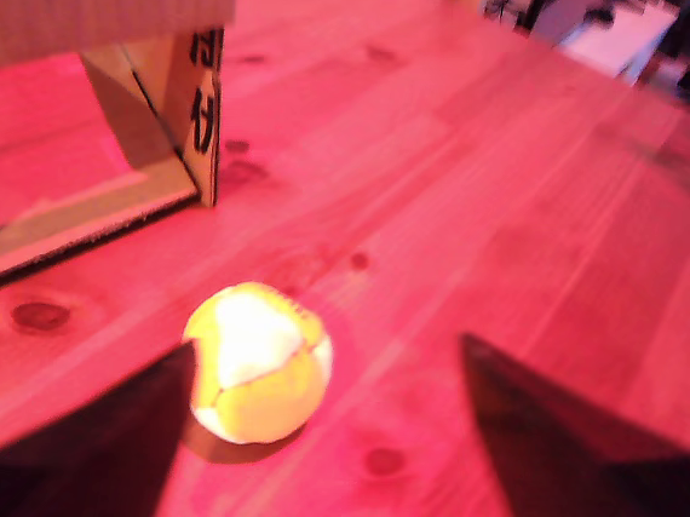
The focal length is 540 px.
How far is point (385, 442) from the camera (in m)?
0.22
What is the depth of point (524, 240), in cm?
31.1
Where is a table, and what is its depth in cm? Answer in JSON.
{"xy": [496, 204], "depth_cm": 33.0}
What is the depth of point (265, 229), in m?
0.29
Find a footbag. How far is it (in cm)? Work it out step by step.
Pixel: (257, 360)
Opposite edges: (257, 282), (257, 443)
Span in pixels = 443 - 282 = 161 px
Actual span ≈ 5.8 cm
Distance = focal length × actual span / span in pixels = 540 × 5.8 / 161 = 19.5 cm
